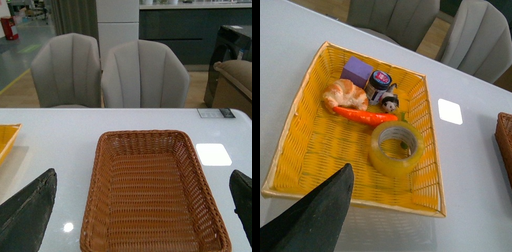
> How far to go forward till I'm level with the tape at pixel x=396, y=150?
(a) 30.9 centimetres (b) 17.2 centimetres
(a) 30.9 centimetres
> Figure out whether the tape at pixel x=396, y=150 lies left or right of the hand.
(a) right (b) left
(b) left
